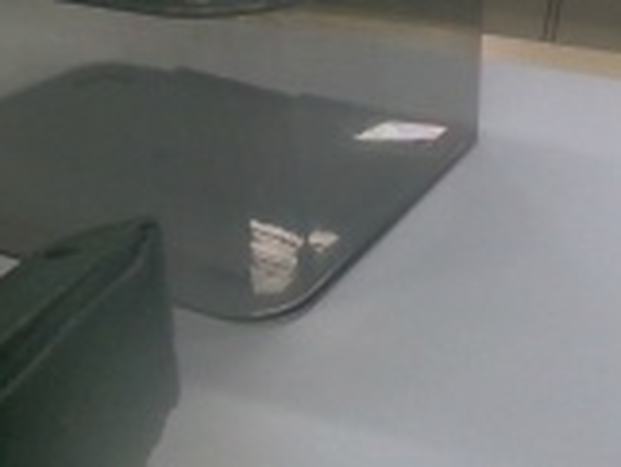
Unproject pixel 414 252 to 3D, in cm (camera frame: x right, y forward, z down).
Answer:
(3.6, 28.6, 0.7)

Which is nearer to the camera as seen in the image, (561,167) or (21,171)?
(21,171)

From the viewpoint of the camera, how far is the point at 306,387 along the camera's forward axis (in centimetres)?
23.5

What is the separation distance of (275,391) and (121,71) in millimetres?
94

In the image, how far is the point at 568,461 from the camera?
0.199m

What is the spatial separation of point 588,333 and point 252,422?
0.320 ft

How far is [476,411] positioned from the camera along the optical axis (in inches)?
8.59

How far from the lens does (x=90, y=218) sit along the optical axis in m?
0.274

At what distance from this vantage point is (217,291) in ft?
0.853

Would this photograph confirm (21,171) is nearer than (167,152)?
No

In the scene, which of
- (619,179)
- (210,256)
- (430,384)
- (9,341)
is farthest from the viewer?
(619,179)

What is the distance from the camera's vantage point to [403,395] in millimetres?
228

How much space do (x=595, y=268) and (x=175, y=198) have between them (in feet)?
0.437

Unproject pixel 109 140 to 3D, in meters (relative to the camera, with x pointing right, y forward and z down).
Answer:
(-0.054, 0.252, -0.026)

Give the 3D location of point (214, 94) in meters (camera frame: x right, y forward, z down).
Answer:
(-0.023, 0.225, -0.036)

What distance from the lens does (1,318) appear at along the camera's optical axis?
0.075 m

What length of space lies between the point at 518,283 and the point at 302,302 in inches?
2.69

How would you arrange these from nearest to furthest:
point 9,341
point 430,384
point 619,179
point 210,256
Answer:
point 9,341, point 430,384, point 210,256, point 619,179

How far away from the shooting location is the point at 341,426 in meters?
0.221

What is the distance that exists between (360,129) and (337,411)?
8.7cm

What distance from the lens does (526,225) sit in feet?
0.967

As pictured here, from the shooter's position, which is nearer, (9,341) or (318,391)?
(9,341)

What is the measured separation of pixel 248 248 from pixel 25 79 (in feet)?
0.259
